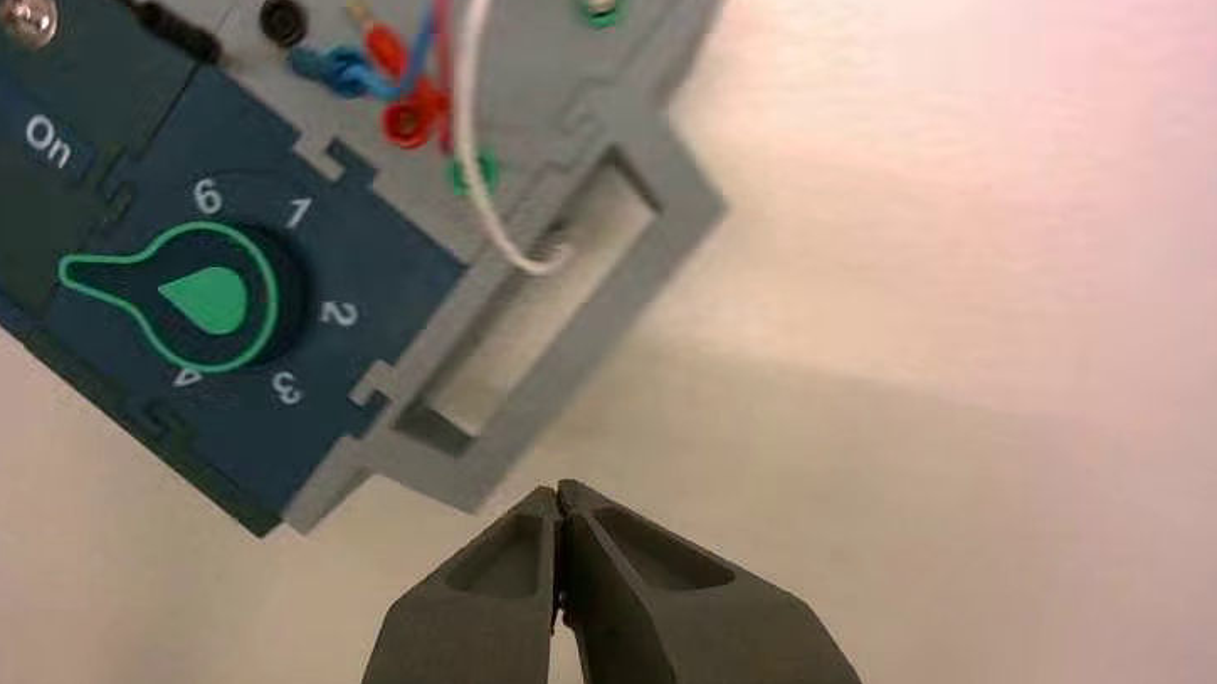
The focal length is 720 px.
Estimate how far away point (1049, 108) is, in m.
0.26
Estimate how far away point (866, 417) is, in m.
0.28
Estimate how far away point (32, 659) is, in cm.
35.2
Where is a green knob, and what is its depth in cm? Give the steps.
Pixel: (204, 299)
Edges: (167, 231), (205, 372)
Size in the image = sqrt((205 - 167)^2 + (372 - 231)^2) = 146 px
Physical size ≈ 4.0 cm
Depth = focal length * physical size / size in the image = 720 * 4.0 / 146 = 19.7 cm
